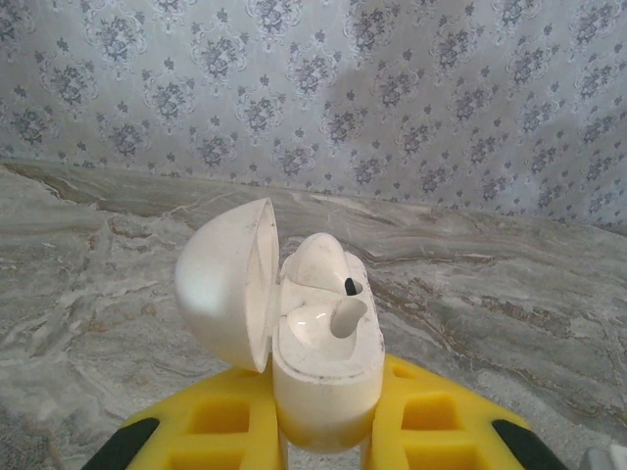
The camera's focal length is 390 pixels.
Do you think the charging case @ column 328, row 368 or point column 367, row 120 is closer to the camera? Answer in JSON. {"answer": "charging case @ column 328, row 368"}
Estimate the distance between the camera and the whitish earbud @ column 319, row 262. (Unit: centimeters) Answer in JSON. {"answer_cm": 8.1}
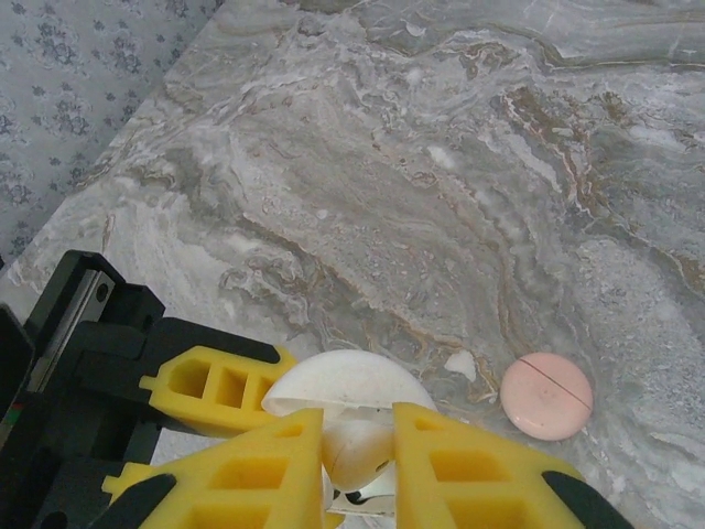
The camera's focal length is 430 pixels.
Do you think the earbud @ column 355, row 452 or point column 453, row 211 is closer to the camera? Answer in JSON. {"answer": "earbud @ column 355, row 452"}
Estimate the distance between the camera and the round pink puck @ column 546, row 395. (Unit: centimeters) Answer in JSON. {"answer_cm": 24.3}
